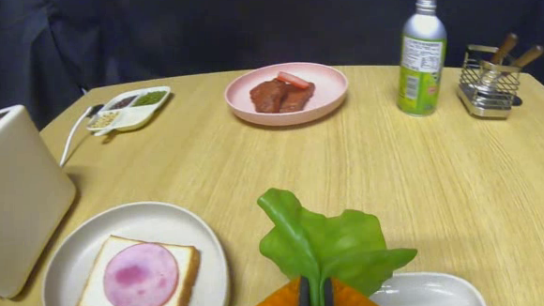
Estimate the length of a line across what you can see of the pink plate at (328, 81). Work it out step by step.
Real size: about 20.9 cm
Opposite edges: (227, 103), (347, 85)
Apparent size = sqrt((347 - 227)^2 + (103 - 85)^2) = 121 px
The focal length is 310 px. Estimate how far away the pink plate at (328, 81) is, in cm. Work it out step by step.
Depth = focal length * real size / apparent size = 310 * 20.9 / 121 = 53.5 cm
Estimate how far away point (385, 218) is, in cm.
29.5
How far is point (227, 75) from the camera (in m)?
0.655
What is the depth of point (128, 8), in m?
0.673
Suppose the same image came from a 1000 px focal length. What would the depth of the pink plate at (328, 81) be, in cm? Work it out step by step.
Depth = focal length * real size / apparent size = 1000 * 20.9 / 121 = 172.7 cm
